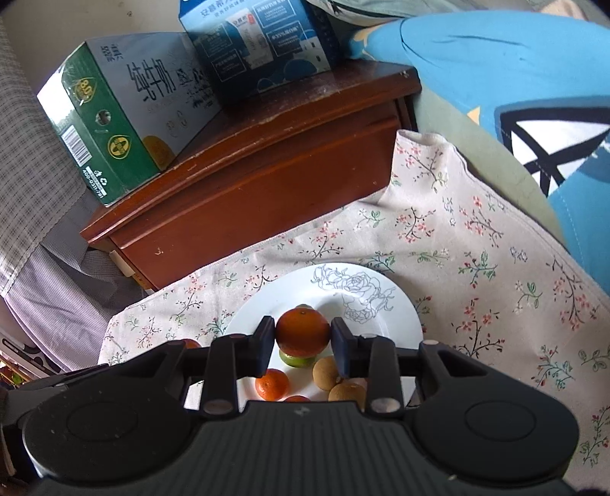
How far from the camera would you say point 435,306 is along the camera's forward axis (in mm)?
241

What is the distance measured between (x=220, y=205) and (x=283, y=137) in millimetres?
121

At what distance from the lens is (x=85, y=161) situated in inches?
10.44

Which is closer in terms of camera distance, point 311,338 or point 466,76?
point 311,338

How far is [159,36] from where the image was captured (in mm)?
311

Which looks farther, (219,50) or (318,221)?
(219,50)

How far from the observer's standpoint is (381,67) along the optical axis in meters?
0.288

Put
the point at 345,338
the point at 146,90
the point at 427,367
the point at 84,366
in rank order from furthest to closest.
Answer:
the point at 84,366 > the point at 146,90 > the point at 345,338 > the point at 427,367

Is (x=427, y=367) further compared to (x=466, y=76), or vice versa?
(x=466, y=76)

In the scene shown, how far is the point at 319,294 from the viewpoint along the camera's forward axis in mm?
298

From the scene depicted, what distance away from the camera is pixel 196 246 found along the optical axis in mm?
383

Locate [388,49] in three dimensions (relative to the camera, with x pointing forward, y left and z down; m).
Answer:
(0.275, -0.110, -0.261)

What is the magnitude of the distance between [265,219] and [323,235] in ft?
0.259

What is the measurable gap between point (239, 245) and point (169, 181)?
0.456 feet

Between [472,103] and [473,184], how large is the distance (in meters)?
0.069

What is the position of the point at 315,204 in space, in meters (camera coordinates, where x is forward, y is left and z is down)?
(0.365, -0.018, -0.067)

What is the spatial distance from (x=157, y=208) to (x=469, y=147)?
14.25 inches

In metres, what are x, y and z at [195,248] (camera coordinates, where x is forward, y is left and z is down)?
(0.385, 0.150, -0.011)

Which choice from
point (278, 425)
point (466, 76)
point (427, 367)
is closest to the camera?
point (278, 425)

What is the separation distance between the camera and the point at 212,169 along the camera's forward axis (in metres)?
0.296

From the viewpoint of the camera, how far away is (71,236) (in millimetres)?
470

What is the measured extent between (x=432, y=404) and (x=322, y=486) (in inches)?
1.27

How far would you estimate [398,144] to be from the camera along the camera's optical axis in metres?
0.272
